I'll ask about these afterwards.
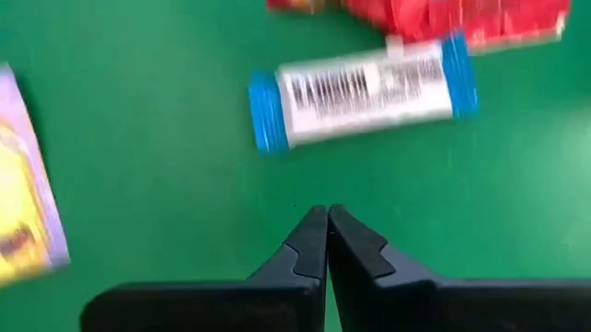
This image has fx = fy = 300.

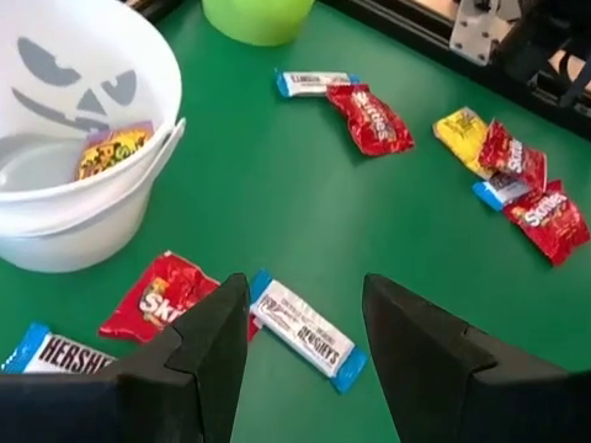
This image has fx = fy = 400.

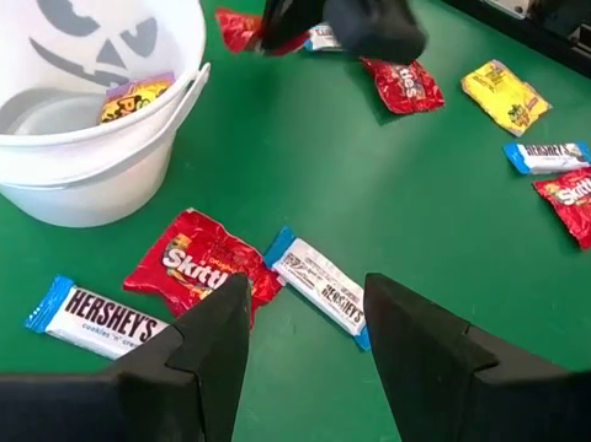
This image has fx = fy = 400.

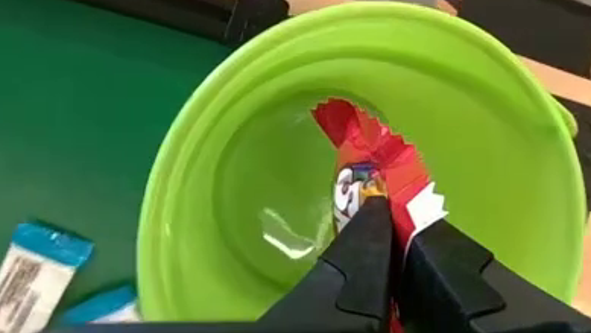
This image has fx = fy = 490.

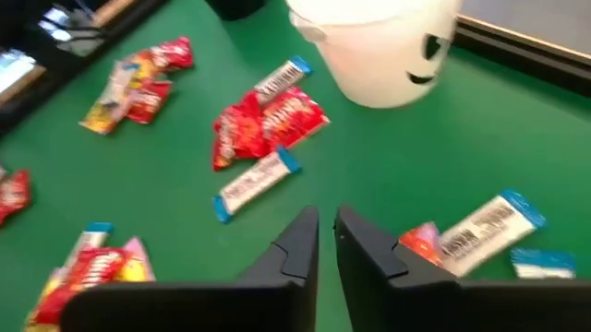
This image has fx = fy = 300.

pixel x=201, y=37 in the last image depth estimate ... 0.476 m
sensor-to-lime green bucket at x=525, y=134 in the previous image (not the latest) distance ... 0.174 m
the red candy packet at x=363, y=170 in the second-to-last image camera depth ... 0.111 m
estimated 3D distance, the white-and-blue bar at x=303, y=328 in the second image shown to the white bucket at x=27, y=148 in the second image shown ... 0.236 m
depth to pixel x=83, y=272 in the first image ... 0.122 m
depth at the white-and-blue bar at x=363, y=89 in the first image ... 0.126 m
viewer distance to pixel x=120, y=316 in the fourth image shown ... 0.250 m
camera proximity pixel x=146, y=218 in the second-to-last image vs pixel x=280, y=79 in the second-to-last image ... pixel x=146, y=218 in the second-to-last image
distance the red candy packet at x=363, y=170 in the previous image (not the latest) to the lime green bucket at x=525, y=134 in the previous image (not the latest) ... 0.095 m
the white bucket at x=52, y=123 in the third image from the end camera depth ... 0.270 m
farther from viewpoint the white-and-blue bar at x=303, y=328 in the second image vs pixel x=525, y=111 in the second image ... pixel x=525, y=111 in the second image
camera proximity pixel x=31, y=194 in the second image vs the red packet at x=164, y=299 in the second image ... pixel x=31, y=194 in the second image
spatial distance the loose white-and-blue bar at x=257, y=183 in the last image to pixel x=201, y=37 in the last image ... 0.308 m
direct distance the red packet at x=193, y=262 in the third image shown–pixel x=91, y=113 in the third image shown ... 0.135 m
